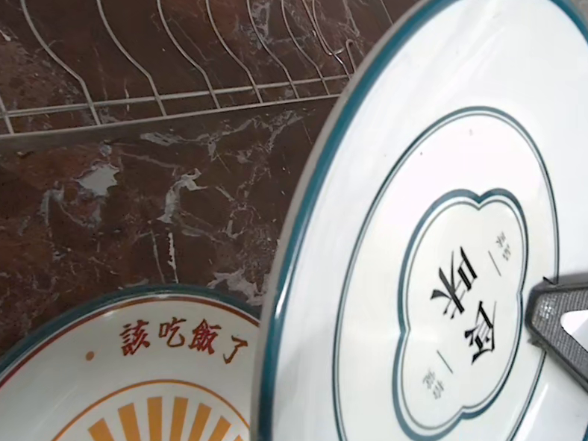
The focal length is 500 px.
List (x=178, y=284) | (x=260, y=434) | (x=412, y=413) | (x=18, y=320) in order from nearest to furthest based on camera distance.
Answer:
1. (x=260, y=434)
2. (x=412, y=413)
3. (x=18, y=320)
4. (x=178, y=284)

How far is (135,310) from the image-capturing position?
0.250 metres

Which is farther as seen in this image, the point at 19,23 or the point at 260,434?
the point at 19,23

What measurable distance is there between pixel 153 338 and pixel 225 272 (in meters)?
0.064

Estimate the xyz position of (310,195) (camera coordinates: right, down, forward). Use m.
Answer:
(0.004, -0.005, 0.108)

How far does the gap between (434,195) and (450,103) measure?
0.026 meters

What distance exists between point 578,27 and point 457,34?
0.062 metres

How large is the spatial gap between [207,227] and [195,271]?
1.09 inches

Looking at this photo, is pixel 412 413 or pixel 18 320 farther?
pixel 18 320

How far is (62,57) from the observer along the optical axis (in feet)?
0.948

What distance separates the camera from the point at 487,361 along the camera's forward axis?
7.19 inches

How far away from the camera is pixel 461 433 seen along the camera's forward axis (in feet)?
0.577

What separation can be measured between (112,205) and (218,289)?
2.86 inches

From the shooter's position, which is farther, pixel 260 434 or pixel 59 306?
pixel 59 306

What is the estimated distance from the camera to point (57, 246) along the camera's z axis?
0.257 meters

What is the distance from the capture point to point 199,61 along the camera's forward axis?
1.151ft

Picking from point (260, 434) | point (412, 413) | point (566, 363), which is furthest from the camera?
point (566, 363)

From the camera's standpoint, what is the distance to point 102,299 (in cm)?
24.0

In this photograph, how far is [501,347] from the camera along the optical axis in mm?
188

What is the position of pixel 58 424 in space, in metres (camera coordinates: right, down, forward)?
(-0.095, 0.078, 0.227)

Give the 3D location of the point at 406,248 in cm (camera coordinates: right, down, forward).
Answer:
(3.3, 0.7, 14.2)

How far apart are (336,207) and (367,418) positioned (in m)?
0.060

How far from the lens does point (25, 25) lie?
0.281 metres
